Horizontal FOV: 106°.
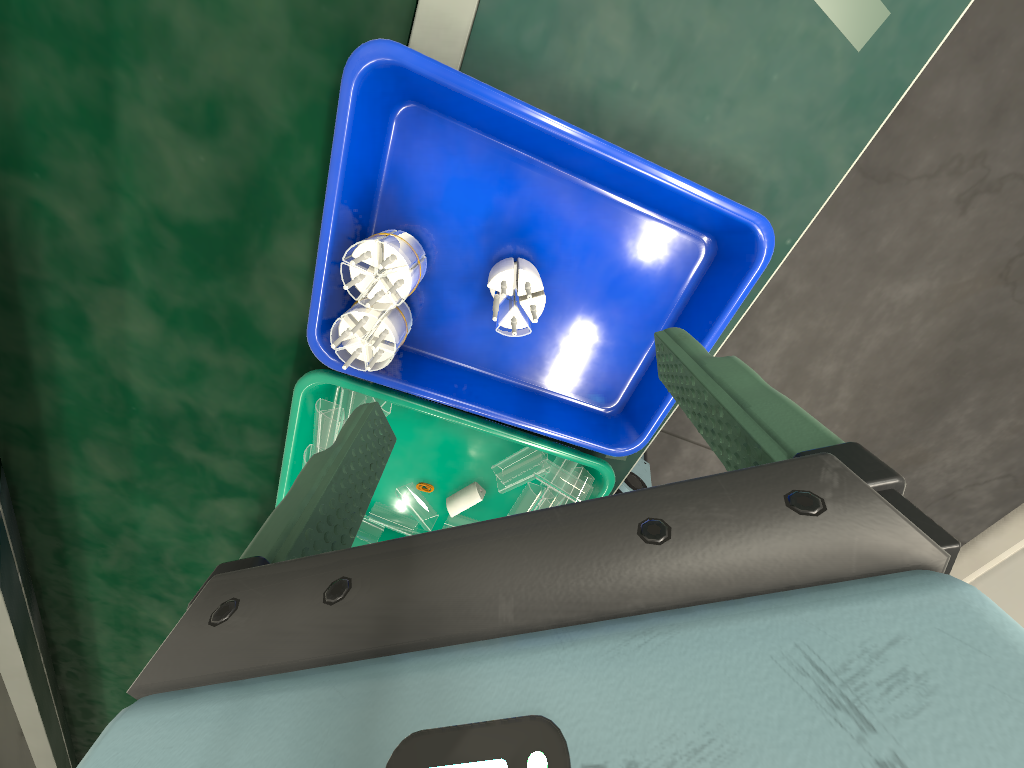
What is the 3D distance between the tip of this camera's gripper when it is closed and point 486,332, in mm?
184

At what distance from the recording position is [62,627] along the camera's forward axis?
0.542m

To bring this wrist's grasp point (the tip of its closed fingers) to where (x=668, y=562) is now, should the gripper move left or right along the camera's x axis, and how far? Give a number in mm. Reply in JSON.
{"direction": "right", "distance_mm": 19}

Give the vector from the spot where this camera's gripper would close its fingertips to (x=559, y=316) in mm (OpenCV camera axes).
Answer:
(38, -59, 171)

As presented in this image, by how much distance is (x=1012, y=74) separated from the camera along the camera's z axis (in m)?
0.852

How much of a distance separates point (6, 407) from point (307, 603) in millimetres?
553

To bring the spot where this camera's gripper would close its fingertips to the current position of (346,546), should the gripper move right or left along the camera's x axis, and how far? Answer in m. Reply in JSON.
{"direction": "left", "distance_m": 0.050}

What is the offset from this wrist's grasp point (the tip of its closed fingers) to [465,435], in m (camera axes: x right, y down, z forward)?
(-0.048, 0.049, 0.227)

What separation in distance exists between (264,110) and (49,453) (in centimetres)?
42.6

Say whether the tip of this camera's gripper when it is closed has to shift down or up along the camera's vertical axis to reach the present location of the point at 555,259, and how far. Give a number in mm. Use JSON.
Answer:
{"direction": "up", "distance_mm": 100}

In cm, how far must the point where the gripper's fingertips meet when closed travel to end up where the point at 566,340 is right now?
19.1

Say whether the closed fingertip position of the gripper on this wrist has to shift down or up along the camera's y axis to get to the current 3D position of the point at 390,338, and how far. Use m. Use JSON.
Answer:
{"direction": "up", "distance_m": 0.035}

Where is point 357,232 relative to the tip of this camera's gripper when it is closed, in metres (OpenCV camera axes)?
(-0.113, -0.111, 0.125)

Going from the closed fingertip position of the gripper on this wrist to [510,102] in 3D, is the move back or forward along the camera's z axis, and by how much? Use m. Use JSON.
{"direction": "forward", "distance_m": 0.069}

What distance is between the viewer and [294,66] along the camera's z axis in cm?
25.3

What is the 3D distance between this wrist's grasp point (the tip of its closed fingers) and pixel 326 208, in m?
0.192

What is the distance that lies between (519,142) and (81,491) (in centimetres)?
57.9

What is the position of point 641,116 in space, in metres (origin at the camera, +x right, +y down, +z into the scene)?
(0.088, -0.181, 0.261)

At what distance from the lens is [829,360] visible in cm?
117.9

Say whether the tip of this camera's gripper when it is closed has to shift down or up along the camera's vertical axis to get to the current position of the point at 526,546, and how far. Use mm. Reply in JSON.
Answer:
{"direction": "down", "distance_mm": 23}
